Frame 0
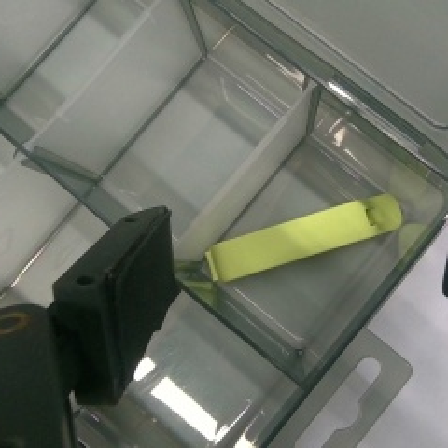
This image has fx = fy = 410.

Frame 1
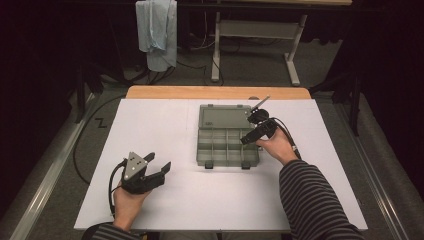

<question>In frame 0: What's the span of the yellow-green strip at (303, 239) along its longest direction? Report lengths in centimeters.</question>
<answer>6.7</answer>
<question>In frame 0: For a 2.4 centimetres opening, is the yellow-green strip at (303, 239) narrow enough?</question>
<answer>yes</answer>
